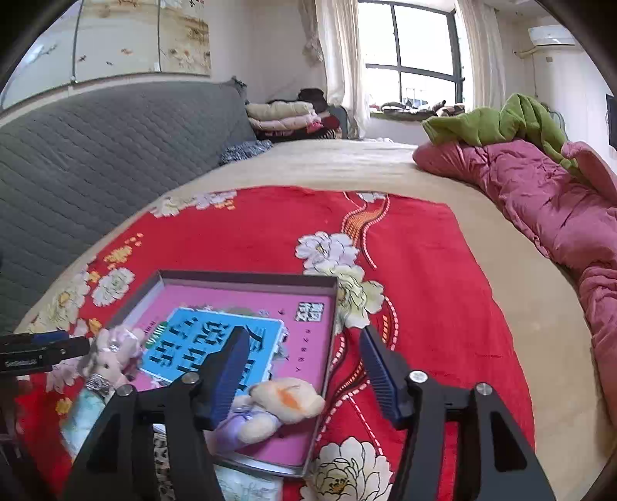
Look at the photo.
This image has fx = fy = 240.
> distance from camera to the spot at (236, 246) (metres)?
0.422 m
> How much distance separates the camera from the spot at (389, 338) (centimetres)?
23.9 cm
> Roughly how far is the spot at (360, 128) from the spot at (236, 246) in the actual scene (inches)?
90.2 in
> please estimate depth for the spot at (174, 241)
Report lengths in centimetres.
46.1 cm
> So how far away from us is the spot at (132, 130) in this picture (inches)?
24.4 in
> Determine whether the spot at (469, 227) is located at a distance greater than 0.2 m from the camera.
yes
